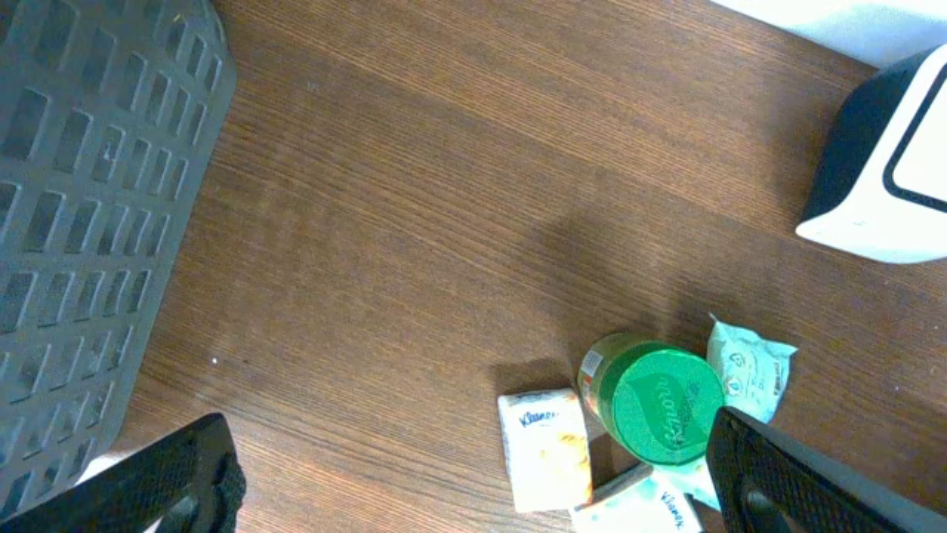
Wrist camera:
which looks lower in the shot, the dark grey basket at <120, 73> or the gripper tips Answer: The gripper tips are lower in the shot.
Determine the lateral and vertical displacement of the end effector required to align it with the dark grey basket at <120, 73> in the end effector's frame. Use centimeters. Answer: Move the gripper 16.9 cm to the left and 5.6 cm up.
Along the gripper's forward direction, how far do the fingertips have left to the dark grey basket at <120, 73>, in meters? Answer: About 0.173 m, forward only.
